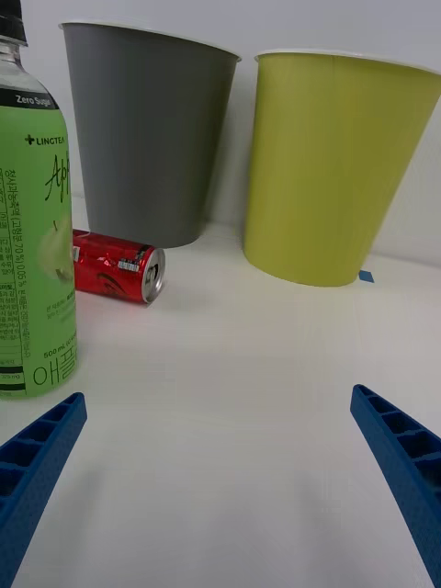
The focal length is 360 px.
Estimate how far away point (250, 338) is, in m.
0.313
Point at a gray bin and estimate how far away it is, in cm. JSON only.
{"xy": [148, 133], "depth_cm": 38.4}
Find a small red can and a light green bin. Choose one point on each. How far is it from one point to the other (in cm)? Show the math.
Small red can: pixel (118, 266), depth ≈ 31.0 cm
Light green bin: pixel (333, 165), depth ≈ 35.9 cm
Difference across the image ≈ 22.7 cm
Depth difference = 35.9 − 31.0 = 4.9 cm
Straight-line distance = √(difference across the image² + depth difference²) = √(22.7² + 4.9²) = 23.2 cm
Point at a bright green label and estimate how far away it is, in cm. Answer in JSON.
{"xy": [32, 239], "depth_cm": 17.4}
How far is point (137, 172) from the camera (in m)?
0.407
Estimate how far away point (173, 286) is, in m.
0.380
